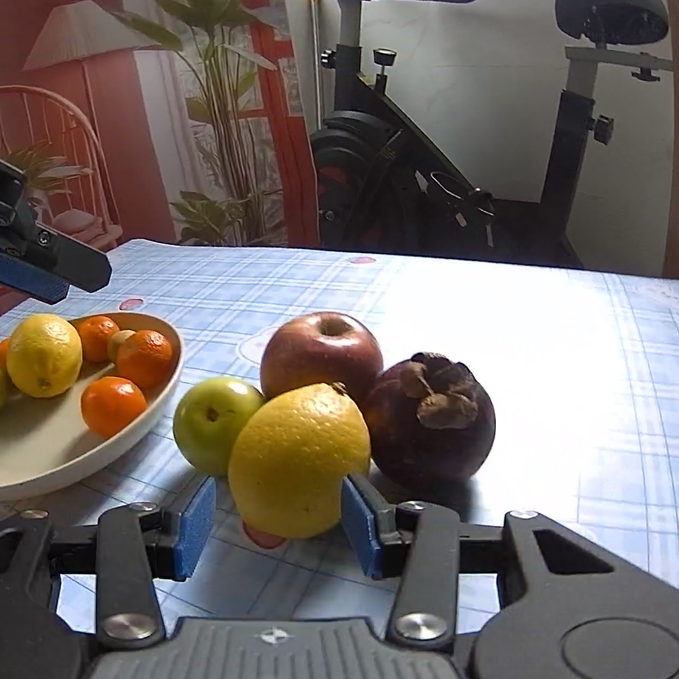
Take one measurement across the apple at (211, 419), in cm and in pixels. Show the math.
Actual size ~ 4.5 cm
Edge pixels: (190, 462), (234, 377)
Size in the image = sqrt((234 - 190)**2 + (462 - 377)**2) = 96 px
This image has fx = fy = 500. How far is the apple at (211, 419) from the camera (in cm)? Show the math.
Distance = focal length * actual size / size in the image = 500 * 4.5 / 96 = 23.4 cm
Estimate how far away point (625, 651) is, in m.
0.042
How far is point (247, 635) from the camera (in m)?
0.056
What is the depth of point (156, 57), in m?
0.840
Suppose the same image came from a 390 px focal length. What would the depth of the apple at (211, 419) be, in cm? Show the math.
Distance = focal length * actual size / size in the image = 390 * 4.5 / 96 = 18.3 cm
